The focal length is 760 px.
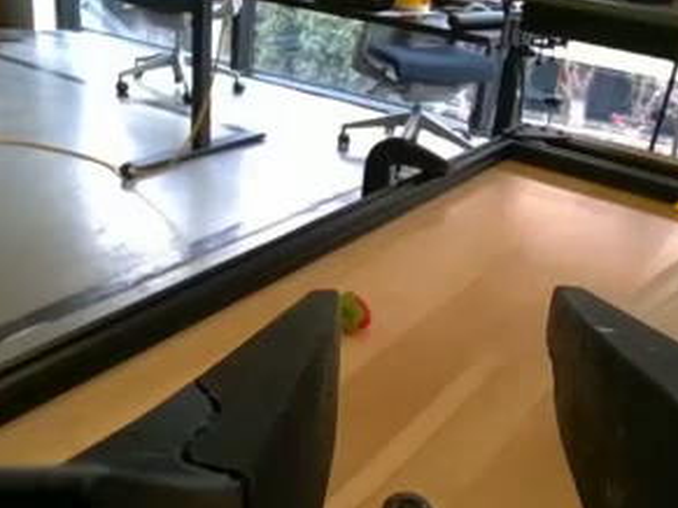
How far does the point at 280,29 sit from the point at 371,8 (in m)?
1.617

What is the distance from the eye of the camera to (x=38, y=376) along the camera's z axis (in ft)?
1.203

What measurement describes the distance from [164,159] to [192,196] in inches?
11.89

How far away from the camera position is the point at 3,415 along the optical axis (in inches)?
13.87

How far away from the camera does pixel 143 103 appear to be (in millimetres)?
3535

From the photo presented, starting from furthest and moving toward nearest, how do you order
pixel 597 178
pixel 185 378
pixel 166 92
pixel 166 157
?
pixel 166 92 > pixel 166 157 > pixel 597 178 > pixel 185 378

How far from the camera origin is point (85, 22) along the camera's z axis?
4441 millimetres

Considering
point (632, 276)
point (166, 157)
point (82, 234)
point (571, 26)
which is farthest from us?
point (166, 157)

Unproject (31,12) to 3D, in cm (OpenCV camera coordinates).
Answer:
(-172.4, -135.7, 421.6)

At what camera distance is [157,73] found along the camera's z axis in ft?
12.116

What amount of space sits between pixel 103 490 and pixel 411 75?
2.976 metres

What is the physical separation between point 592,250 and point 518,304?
12.5cm

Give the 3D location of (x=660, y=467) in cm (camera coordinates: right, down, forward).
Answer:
(3.1, 2.0, 7.1)

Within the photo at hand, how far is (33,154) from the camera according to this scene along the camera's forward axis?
2.861m

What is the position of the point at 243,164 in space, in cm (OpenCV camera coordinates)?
(-37.2, -35.6, 297.6)

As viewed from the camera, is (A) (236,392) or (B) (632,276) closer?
(A) (236,392)

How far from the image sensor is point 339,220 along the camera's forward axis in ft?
1.824

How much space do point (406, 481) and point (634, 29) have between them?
0.854 metres

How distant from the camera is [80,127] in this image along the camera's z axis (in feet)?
10.351

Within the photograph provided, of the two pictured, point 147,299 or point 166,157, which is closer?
point 147,299

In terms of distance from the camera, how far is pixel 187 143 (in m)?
3.071

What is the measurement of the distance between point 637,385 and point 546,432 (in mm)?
318

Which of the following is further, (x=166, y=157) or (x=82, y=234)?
(x=166, y=157)
